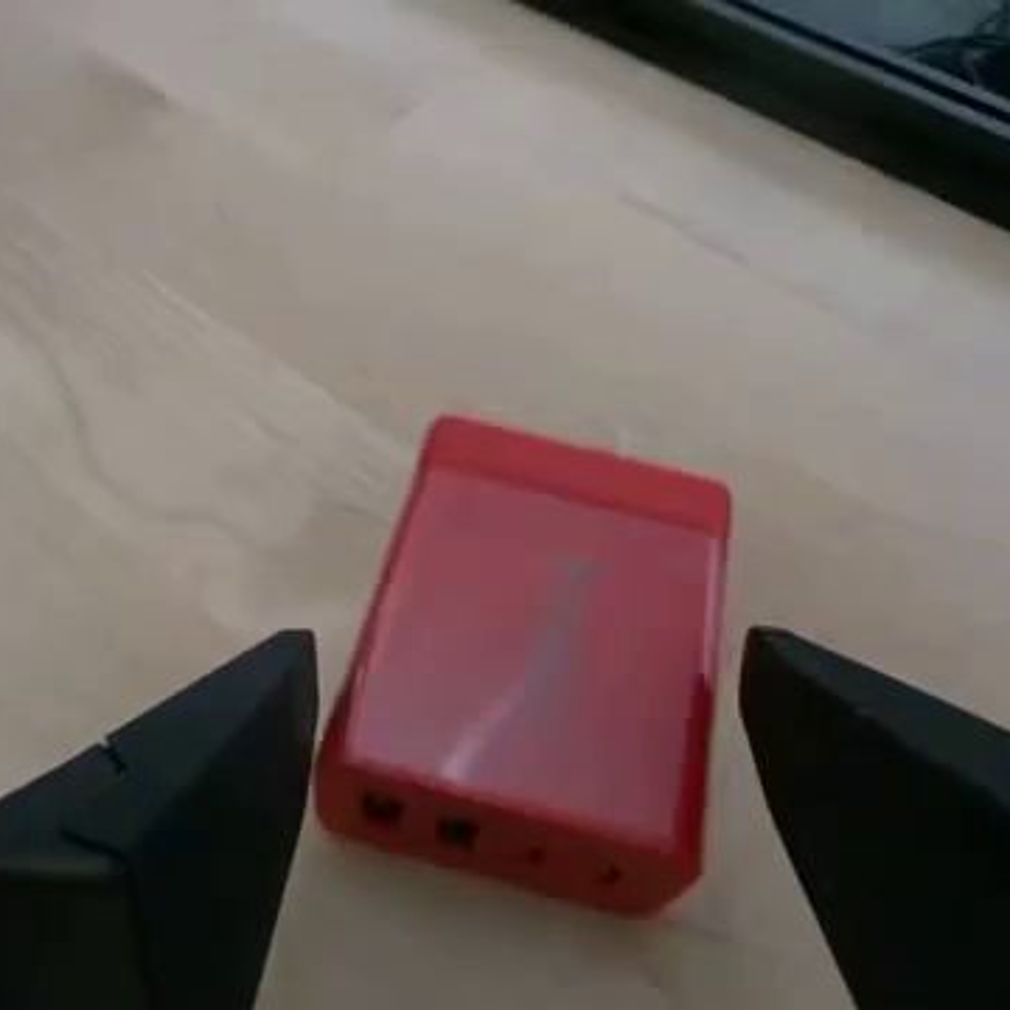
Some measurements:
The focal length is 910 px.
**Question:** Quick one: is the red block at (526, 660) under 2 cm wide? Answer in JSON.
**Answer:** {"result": false}

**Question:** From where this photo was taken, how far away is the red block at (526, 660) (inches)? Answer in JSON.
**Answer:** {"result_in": 4.3}

